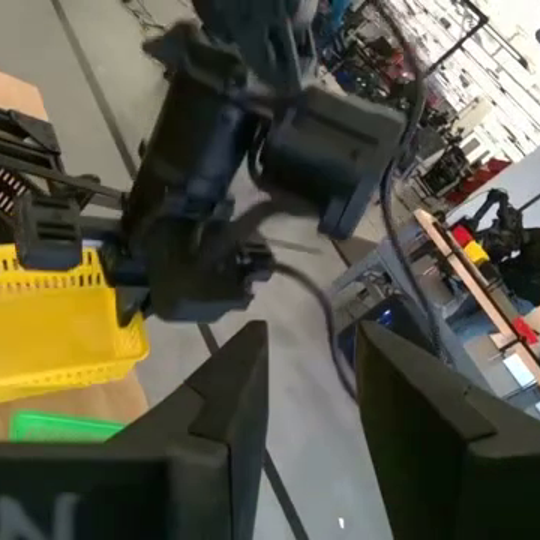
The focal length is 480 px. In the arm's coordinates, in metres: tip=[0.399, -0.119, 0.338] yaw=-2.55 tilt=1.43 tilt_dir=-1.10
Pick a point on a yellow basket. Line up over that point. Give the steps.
Yellow basket: pixel (11, 332)
Where the gripper would land: below the image
Offset right in the image ≈ -0.044 m
Offset up in the image ≈ 0.238 m
Image right, in the arm's axes = (cos(yaw), sin(yaw)) = (cos(-2.55), sin(-2.55)) = (-0.830, -0.558)
Image up, in the arm's axes = (-sin(yaw), cos(yaw)) = (0.558, -0.830)
Move = offset right × image right + offset up × image up = -0.044 × (-0.830, -0.558) + 0.238 × (0.558, -0.830) = (0.169, -0.173) m
Target = tip + move = (0.399, -0.119) + (0.169, -0.173) = (0.568, -0.292) m
Distance to move = √(0.169² + (-0.173)²) = 0.242 m
Lined up before the move (within 0.02 m)? 0.242 ≥ 0.02, so no
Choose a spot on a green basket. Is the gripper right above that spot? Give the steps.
Green basket: pixel (35, 426)
Where the gripper would land: below the image
Offset right in the image ≈ 0.008 m
Offset up in the image ≈ 0.161 m
Image right, in the arm's axes = (cos(yaw), sin(yaw)) = (cos(-2.55), sin(-2.55)) = (-0.830, -0.558)
Image up, in the arm's axes = (-sin(yaw), cos(yaw)) = (0.558, -0.830)
Move = offset right × image right + offset up × image up = 0.008 × (-0.830, -0.558) + 0.161 × (0.558, -0.830) = (0.083, -0.138) m
Target = tip + move = (0.399, -0.119) + (0.083, -0.138) = (0.482, -0.257) m
Distance to move = √(0.083² + (-0.138)²) = 0.161 m
Lined up (within 0.02 m)? 0.161 ≥ 0.02, so no
